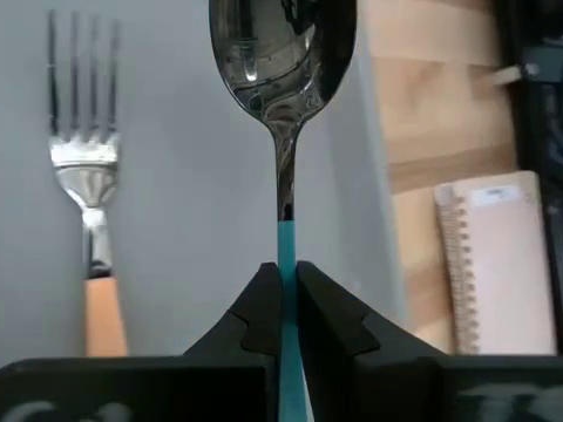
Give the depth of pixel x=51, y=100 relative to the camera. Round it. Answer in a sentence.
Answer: In this image, the depth of pixel x=51, y=100 is roughly 13 cm.
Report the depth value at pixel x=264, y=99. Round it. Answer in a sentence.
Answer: The distance from the camera to pixel x=264, y=99 comes out to 10 cm.
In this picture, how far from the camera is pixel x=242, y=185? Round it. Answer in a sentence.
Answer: The camera is separated from pixel x=242, y=185 by 18 cm.
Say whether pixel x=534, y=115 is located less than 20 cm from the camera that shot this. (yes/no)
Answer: No.
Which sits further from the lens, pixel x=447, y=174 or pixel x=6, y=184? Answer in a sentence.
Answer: Of the two, pixel x=6, y=184 and pixel x=447, y=174, the farther is pixel x=447, y=174.
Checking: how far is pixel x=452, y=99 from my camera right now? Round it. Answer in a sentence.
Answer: In this image, the depth of pixel x=452, y=99 is roughly 29 cm.
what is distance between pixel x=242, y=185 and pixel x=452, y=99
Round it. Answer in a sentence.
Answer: A string stretched from pixel x=242, y=185 to pixel x=452, y=99 would measure 20 cm.
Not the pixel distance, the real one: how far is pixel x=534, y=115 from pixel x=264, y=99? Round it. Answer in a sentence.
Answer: The segment joining pixel x=534, y=115 and pixel x=264, y=99 has a length of 33 cm.
